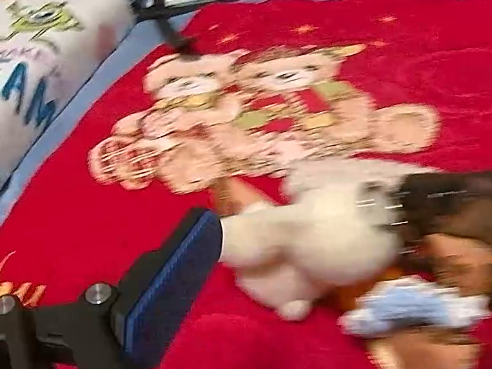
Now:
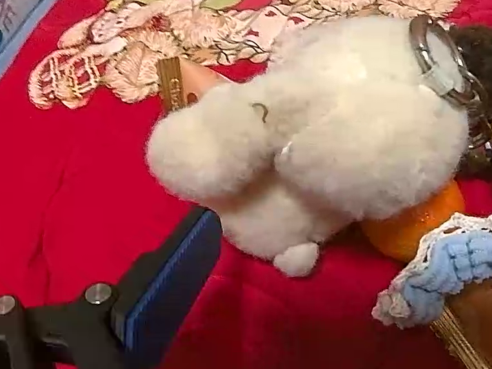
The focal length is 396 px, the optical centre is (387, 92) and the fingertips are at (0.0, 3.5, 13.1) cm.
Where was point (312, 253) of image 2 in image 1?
[305, 306]
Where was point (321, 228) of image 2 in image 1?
[311, 290]
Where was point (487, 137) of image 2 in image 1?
[422, 244]
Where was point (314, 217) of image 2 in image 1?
[307, 284]
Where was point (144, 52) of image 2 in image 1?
[190, 154]
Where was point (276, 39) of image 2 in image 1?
[292, 161]
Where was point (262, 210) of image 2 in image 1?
[274, 278]
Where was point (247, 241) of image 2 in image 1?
[261, 296]
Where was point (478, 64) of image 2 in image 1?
[417, 201]
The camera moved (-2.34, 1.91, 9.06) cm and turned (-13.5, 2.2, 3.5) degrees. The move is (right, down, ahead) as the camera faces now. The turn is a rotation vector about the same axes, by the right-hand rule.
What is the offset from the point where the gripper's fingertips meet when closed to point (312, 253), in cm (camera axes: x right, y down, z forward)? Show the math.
In image 1: (305, 306)
Lens distortion: too large to triangulate
Estimated depth ~ 12.7 cm
Right of the camera ~ -2.6 cm
Down from the camera ~ 5.6 cm
Offset = (right, down, depth) - fingertips = (-2.6, 5.6, 12.7) - (0.0, 3.5, 13.1) = (-2.6, 2.1, -0.4) cm
If I closed now, would that point be between the fingertips? no
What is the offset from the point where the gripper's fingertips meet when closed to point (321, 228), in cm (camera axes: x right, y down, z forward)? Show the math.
In image 1: (311, 290)
Lens distortion: too large to triangulate
Estimated depth ~ 12.2 cm
Right of the camera ~ -2.2 cm
Down from the camera ~ 4.4 cm
Offset = (right, down, depth) - fingertips = (-2.2, 4.4, 12.2) - (0.0, 3.5, 13.1) = (-2.2, 0.9, -0.9) cm
If I closed now, would that point be between the fingertips? maybe
